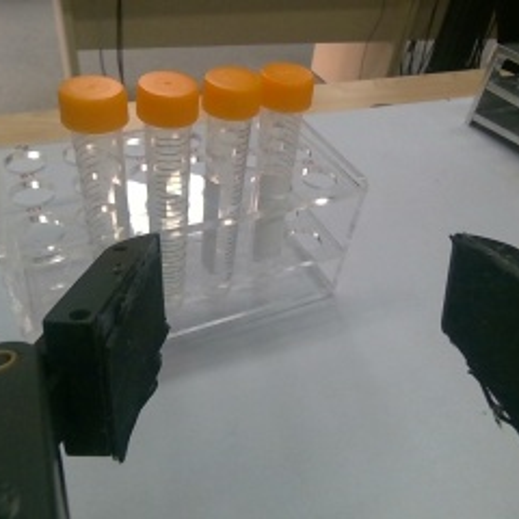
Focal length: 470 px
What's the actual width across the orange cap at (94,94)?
Roughly 20 mm.
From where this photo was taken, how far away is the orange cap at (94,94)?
Depth: 145 mm.
